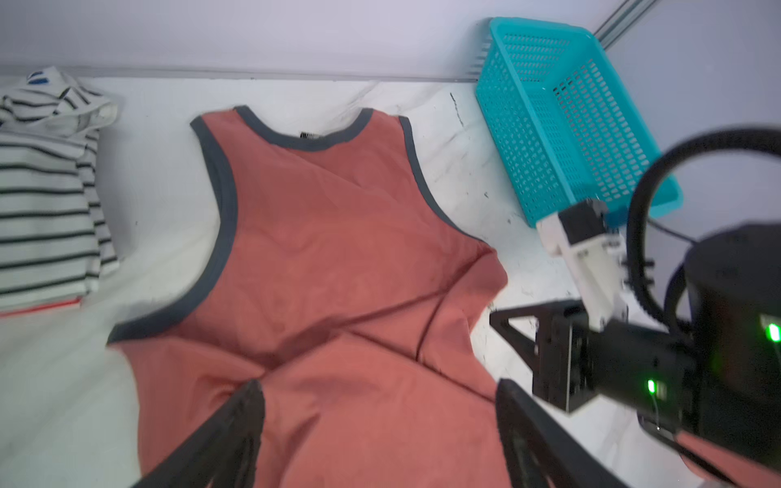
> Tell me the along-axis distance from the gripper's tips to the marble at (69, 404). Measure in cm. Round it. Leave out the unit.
9
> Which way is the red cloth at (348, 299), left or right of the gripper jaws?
left
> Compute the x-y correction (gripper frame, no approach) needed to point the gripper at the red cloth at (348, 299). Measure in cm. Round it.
5 left, then 12 down
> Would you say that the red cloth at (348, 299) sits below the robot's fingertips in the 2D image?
no
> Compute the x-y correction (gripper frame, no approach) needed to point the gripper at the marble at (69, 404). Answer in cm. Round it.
28 left, then 14 down
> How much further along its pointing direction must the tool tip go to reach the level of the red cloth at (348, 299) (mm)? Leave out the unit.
209
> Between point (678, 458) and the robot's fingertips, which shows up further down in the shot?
point (678, 458)
